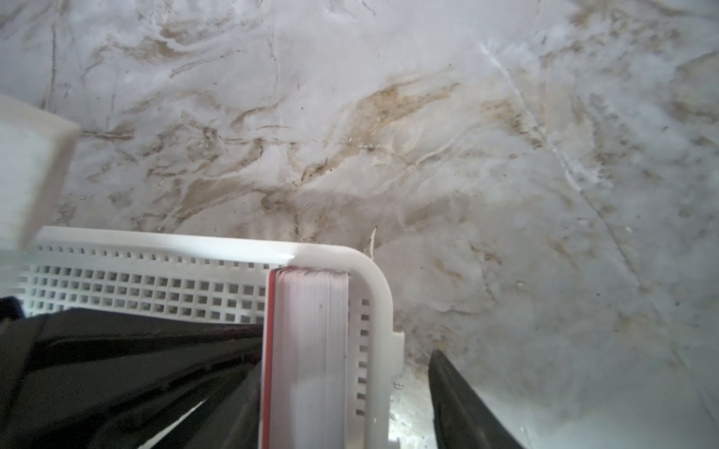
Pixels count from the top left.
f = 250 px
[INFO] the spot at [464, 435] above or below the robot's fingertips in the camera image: Below
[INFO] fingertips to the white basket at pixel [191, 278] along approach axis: 3.7 cm
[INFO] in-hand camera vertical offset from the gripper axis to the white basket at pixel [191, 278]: Up 1.0 cm
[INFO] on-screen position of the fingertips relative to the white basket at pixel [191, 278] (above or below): Below
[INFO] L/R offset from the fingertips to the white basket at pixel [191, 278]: Left 7.7 cm
